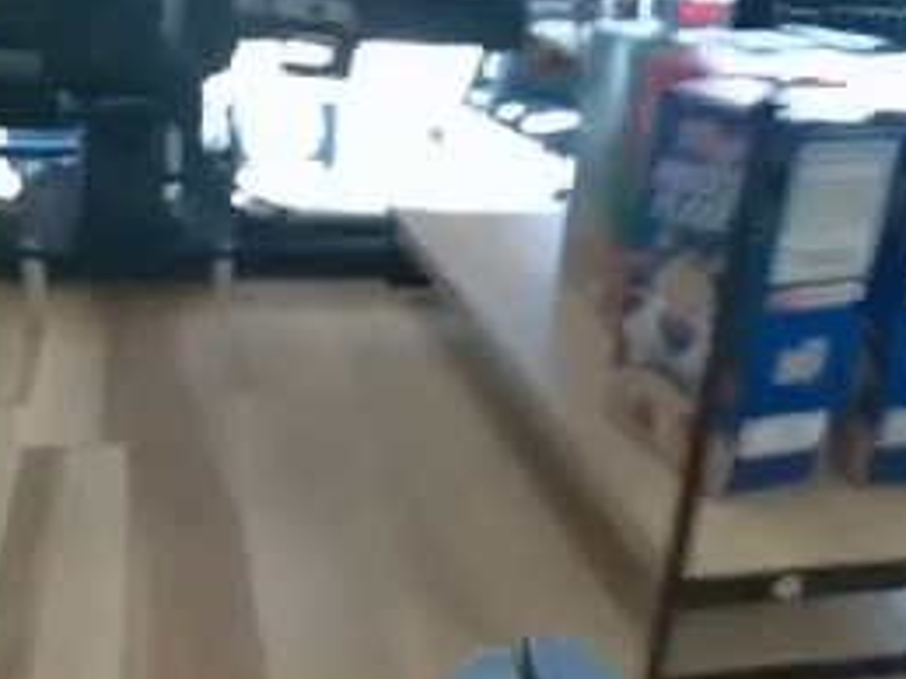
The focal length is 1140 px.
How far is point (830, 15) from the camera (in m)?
2.239
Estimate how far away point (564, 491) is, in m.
0.469
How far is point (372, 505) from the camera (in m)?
0.449
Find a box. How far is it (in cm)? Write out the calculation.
Position in the image: (830, 152)
Opposite edges: (709, 487), (783, 91)
Apparent span = √((783 − 709)² + (487 − 91)²) = 403 px
True span ≈ 12.5 cm
Depth = focal length × true span / apparent span = 1140 × 12.5 / 403 = 35.4 cm
